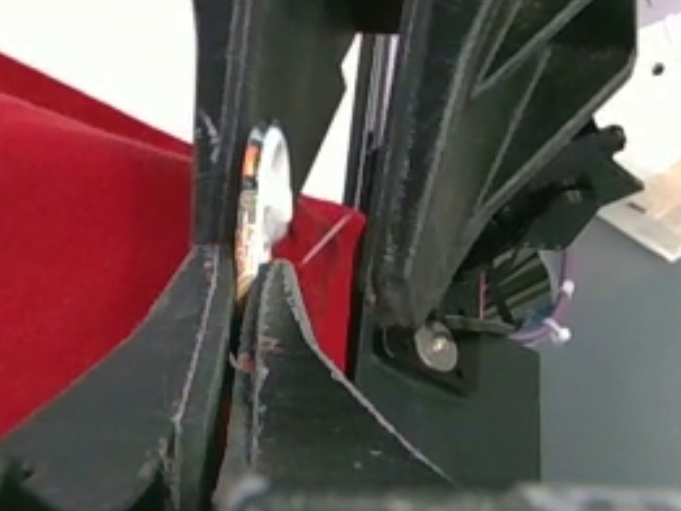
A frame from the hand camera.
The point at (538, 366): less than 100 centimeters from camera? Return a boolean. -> true
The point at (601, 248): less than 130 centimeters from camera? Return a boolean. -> true
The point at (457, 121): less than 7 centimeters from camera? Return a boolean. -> false
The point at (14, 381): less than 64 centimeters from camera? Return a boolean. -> true
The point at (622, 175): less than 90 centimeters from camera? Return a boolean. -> true
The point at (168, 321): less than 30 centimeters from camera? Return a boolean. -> true
